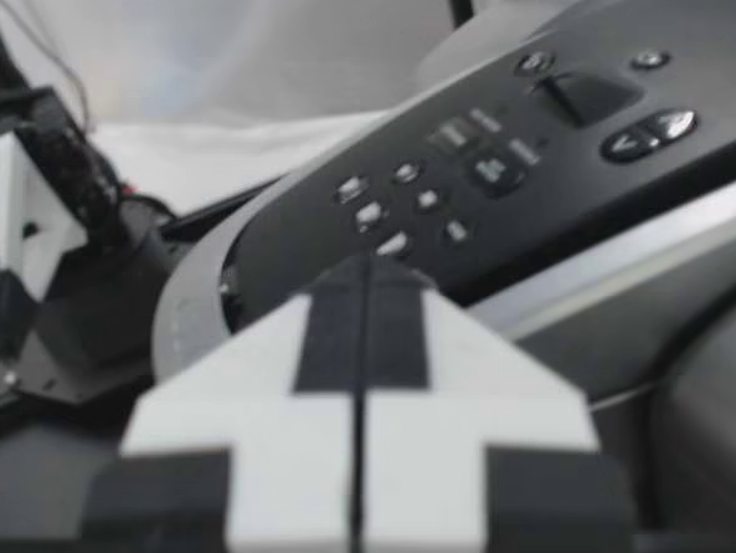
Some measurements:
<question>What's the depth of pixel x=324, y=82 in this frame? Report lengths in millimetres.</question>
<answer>883 millimetres</answer>
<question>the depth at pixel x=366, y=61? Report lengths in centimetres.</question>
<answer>86.4 centimetres</answer>
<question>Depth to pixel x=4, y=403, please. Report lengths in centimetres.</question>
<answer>58.6 centimetres</answer>
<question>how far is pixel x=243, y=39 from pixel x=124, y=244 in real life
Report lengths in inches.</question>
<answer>16.0 inches</answer>
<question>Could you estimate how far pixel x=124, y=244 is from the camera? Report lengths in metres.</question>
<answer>0.525 metres</answer>
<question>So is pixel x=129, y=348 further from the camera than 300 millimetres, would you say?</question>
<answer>yep</answer>
